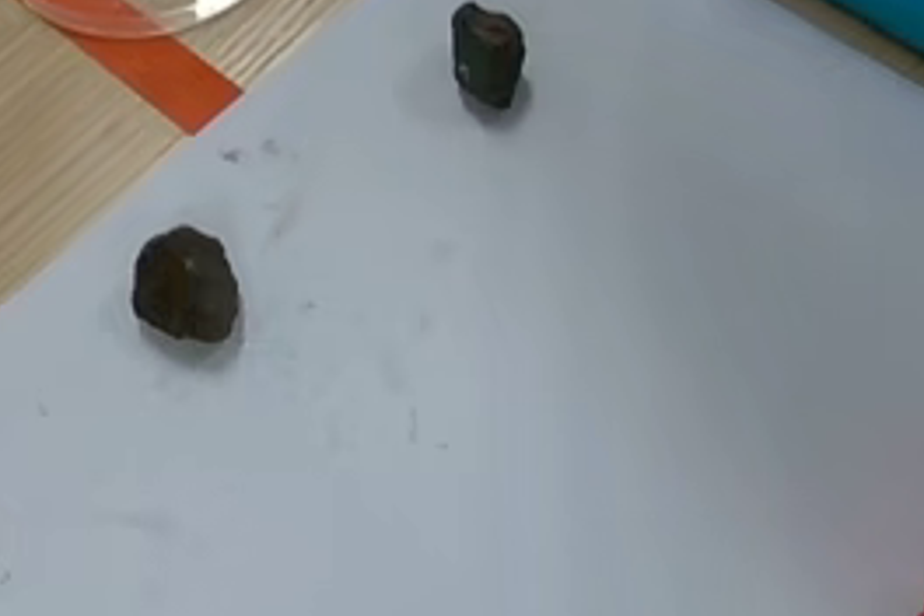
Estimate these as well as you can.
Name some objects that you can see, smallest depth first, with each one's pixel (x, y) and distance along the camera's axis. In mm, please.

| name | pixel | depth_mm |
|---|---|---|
| dark brown rock | [183, 281] | 330 |
| dark brown rock | [488, 47] | 353 |

